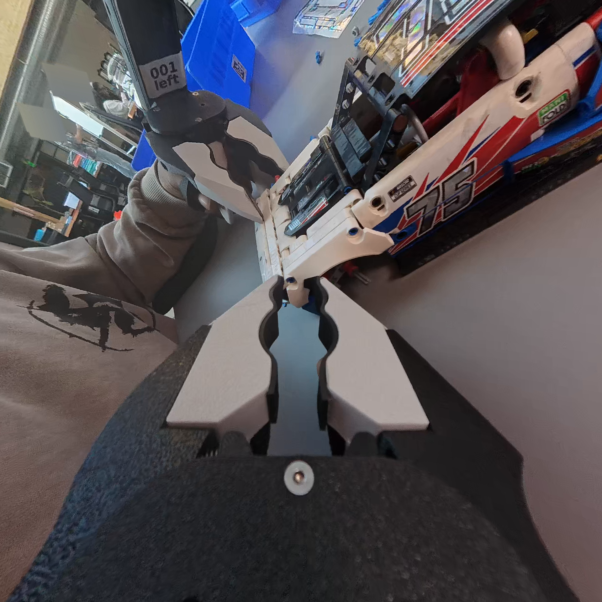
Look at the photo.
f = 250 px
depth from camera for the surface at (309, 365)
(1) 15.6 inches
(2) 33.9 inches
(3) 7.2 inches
3
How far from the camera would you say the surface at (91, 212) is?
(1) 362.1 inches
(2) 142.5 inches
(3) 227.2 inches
2
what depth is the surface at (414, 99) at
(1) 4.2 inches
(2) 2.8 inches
1
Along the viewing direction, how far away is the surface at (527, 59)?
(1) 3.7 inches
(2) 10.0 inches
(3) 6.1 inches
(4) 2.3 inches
1
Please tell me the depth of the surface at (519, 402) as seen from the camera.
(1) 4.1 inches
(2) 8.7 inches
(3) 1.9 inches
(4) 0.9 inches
1
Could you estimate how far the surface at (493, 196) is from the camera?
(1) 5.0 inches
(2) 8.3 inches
1
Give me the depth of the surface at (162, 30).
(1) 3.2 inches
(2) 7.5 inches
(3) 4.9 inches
2
